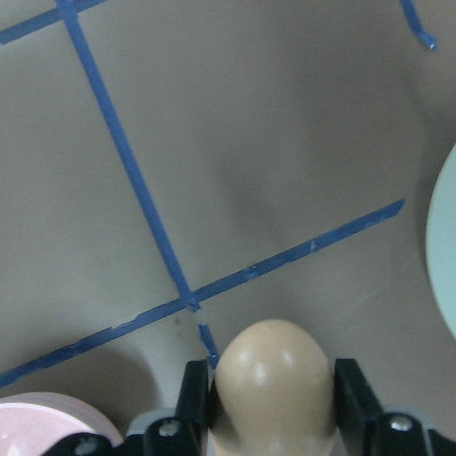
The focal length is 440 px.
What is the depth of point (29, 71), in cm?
33.0
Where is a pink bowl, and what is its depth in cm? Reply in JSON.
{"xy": [21, 425], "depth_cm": 32.1}
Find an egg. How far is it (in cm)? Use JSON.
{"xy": [275, 385], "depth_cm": 14.1}
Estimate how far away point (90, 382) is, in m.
0.338
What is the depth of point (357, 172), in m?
0.348
